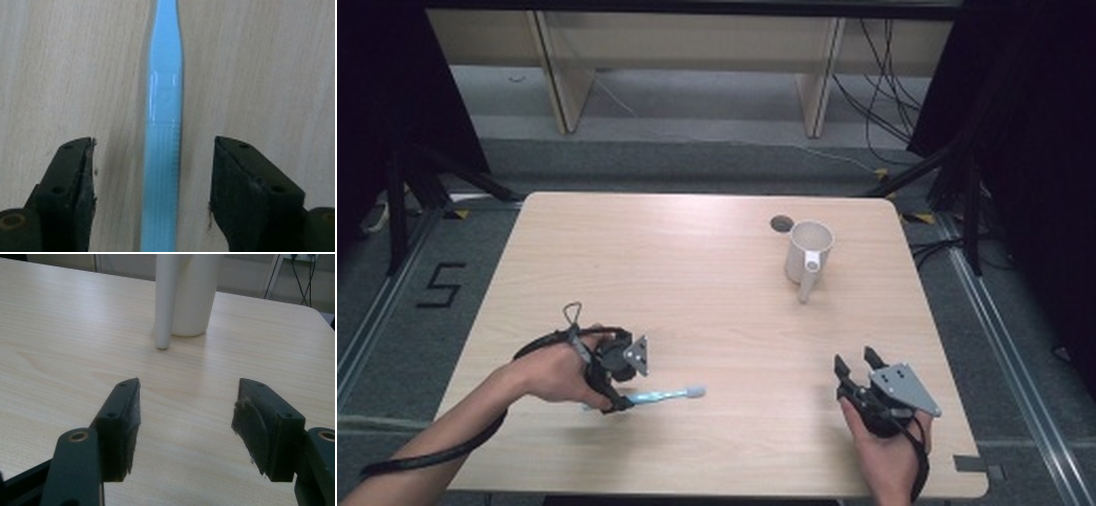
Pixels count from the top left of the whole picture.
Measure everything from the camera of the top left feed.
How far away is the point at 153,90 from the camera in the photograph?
0.122m

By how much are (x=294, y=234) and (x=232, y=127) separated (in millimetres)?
61

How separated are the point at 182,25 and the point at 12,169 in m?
0.084

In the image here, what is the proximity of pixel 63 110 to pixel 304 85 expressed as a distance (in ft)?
0.293

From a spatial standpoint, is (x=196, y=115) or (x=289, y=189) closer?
(x=289, y=189)

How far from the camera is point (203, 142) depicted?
12.8cm

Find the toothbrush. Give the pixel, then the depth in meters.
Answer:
[159, 146], 0.123 meters

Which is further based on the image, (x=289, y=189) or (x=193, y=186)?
(x=193, y=186)

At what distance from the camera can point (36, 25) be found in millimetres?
122

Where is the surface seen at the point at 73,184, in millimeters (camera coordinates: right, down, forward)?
(-22, 13, 75)

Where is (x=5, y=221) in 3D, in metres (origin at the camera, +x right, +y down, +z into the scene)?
(-0.033, 0.019, 0.064)

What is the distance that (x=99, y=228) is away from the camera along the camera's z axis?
4.97 inches

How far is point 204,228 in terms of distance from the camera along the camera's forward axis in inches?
5.07

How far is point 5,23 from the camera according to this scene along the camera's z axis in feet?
0.398

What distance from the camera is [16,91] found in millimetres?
122

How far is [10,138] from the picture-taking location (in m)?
0.123

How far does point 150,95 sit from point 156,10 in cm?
3.1
